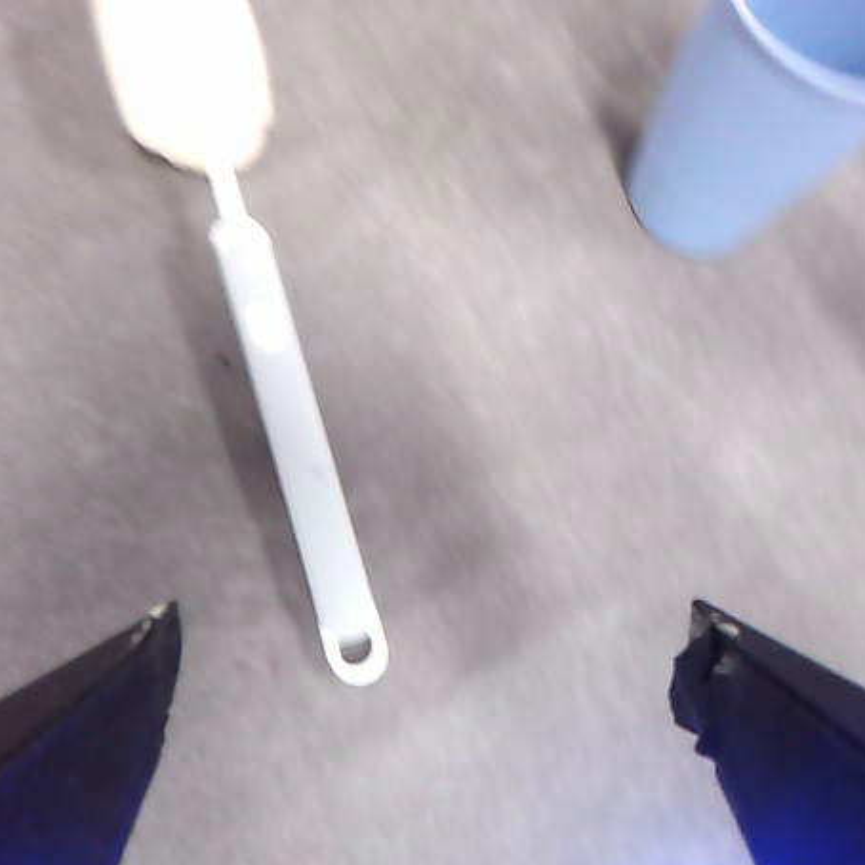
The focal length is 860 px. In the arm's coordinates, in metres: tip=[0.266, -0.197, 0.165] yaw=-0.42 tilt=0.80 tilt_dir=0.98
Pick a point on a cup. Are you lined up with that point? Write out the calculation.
Cup: pixel (782, 86)
Where the gripper would land if it went straight down: (348, 748)
Offset right in the image ~ 0.120 m
Offset up in the image ~ 0.188 m
Image right, in the arm's axes = (cos(yaw), sin(yaw)) = (cos(-0.42), sin(-0.42)) = (0.913, -0.408)
Image up, in the arm's axes = (-sin(yaw), cos(yaw)) = (0.408, 0.913)
Move = offset right * image right + offset up * image up = 0.120 * (0.913, -0.408) + 0.188 * (0.408, 0.913) = (0.186, 0.123) m
Goal = tip + move = (0.266, -0.197) + (0.186, 0.123) = (0.452, -0.074) m
Length of the move = sqrt(0.186**2 + 0.123**2) = 0.223 m
Lined up (within 0.02 m)? 0.223 >= 0.02, so no
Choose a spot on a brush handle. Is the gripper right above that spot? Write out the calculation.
Brush handle: pixel (349, 623)
Where the gripper would land if it went straight down: (348, 748)
Offset right in the image ~ -0.001 m
Offset up in the image ~ 0.038 m
Image right, in the arm's axes = (cos(yaw), sin(yaw)) = (cos(-0.42), sin(-0.42)) = (0.913, -0.408)
Image up, in the arm's axes = (-sin(yaw), cos(yaw)) = (0.408, 0.913)
Move = offset right * image right + offset up * image up = -0.001 * (0.913, -0.408) + 0.038 * (0.408, 0.913) = (0.015, 0.035) m
Goal = tip + move = (0.266, -0.197) + (0.015, 0.035) = (0.281, -0.162) m
Length of the move = sqrt(0.015**2 + 0.035**2) = 0.038 m
Lined up (within 0.02 m)? 0.038 >= 0.02, so no
